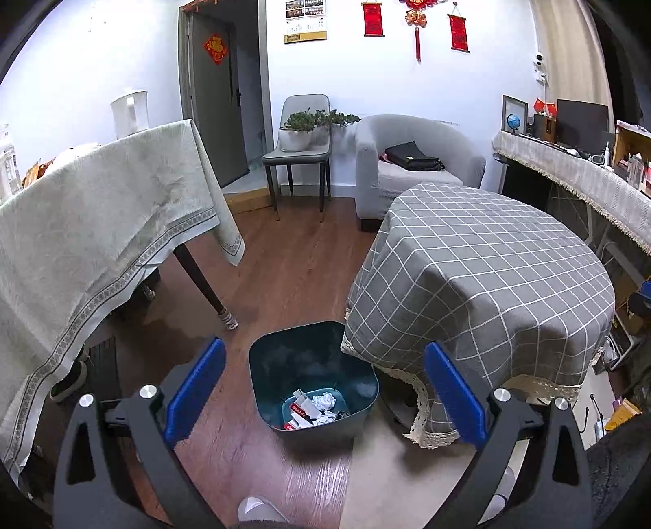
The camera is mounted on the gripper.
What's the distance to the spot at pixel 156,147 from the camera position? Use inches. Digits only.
15.4
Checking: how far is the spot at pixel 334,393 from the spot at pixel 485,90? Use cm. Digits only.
210.1
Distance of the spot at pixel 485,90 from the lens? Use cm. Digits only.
118.3
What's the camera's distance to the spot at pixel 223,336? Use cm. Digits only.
86.1
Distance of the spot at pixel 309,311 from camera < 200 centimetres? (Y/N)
Y
